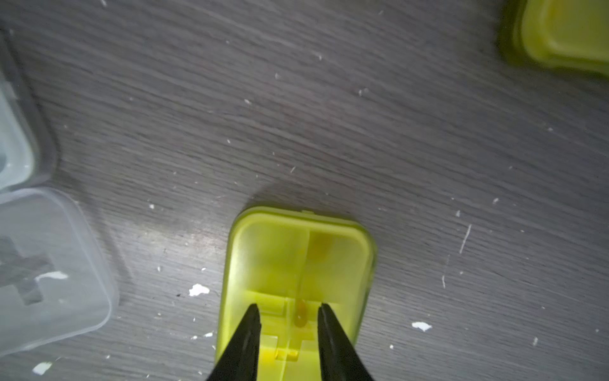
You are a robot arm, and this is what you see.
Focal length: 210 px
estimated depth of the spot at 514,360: 13.9 cm
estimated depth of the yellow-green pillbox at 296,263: 10.3 cm
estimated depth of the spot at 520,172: 11.1 cm
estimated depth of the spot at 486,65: 10.0 cm
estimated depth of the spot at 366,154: 10.6 cm
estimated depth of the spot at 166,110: 9.8 cm
